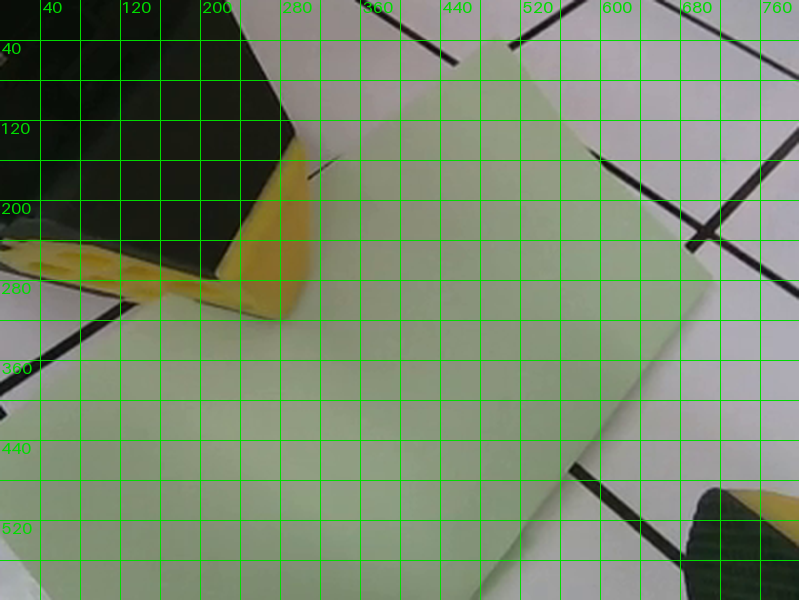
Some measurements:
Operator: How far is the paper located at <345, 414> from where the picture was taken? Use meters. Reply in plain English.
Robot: The range from the camera to the paper located at <345, 414> is 0.198 meters.
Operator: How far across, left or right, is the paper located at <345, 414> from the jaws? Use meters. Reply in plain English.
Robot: Taken left-right from the claw, the paper located at <345, 414> is located 0.003 meters right.
